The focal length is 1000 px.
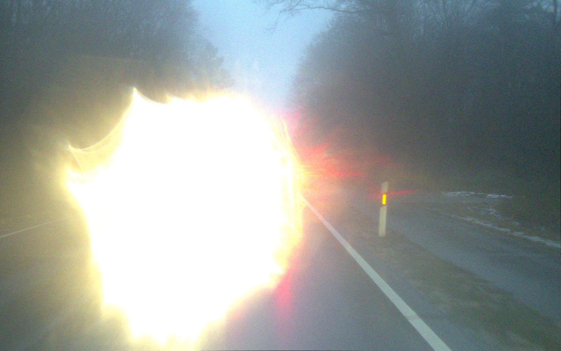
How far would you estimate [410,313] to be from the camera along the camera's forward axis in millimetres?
9948

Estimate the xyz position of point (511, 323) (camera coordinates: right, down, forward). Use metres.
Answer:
(2.14, 1.38, 9.21)

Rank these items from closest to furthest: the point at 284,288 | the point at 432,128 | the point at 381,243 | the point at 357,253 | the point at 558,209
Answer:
1. the point at 357,253
2. the point at 381,243
3. the point at 284,288
4. the point at 558,209
5. the point at 432,128

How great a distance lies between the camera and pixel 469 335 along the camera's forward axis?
873 cm

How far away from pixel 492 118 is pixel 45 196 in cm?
2381

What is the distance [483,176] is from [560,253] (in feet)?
98.3

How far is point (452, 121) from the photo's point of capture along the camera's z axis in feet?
176

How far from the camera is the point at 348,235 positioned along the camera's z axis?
19.1 metres

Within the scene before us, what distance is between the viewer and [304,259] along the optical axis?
2308cm

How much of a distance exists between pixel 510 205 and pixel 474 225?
11.3 metres

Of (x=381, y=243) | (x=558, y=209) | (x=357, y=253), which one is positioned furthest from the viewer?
(x=558, y=209)

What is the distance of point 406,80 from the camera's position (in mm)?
59430

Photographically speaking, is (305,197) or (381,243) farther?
(305,197)

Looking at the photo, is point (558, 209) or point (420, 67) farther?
point (420, 67)

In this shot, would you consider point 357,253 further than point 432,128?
No

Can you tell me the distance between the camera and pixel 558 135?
110 ft

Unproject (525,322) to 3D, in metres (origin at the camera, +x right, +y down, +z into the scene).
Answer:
(2.29, 1.39, 9.32)

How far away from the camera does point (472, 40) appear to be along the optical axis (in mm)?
54241

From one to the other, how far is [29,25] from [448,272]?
2647 cm

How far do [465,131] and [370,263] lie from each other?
135 feet

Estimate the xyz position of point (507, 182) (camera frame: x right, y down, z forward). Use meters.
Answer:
(10.45, 0.50, 45.66)

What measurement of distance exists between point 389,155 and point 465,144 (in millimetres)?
35190

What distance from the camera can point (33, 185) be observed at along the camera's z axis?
1772 inches
